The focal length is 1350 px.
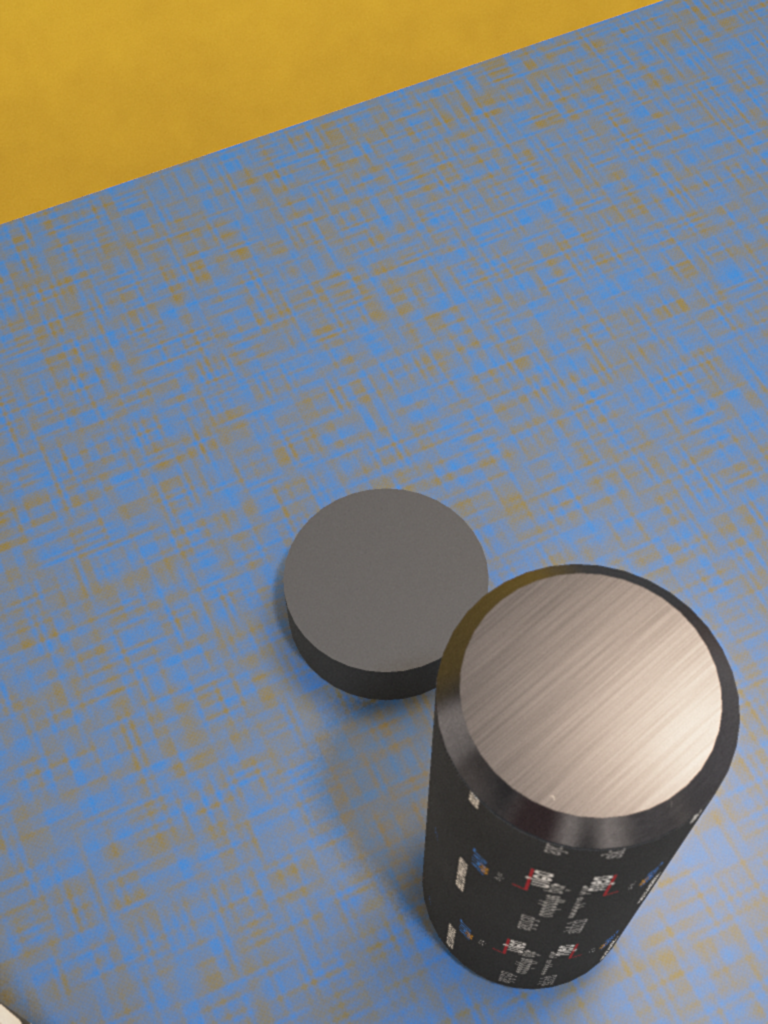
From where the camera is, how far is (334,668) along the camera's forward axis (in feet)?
1.194

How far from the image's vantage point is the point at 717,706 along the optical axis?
0.757 ft

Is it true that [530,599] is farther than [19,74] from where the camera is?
No

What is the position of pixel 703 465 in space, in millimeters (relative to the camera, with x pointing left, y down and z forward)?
(-98, -14, 411)

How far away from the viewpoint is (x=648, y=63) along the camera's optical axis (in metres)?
0.497

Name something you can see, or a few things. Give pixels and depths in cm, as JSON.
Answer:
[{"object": "cap", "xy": [381, 590], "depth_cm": 36.8}]

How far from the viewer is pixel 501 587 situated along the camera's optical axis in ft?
0.806

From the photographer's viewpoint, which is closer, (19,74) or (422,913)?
(422,913)

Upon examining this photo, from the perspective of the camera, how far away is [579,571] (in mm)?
244

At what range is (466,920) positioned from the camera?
0.977 ft

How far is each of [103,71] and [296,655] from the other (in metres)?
0.293

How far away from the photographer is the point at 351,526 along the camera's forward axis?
0.378 metres

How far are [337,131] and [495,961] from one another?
29.6 cm

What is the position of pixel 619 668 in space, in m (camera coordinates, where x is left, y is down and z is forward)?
(-0.041, 0.027, 0.234)

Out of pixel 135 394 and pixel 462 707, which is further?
pixel 135 394

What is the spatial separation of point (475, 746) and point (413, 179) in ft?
0.944

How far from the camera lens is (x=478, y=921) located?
0.954 feet

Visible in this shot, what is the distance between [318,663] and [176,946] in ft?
0.268
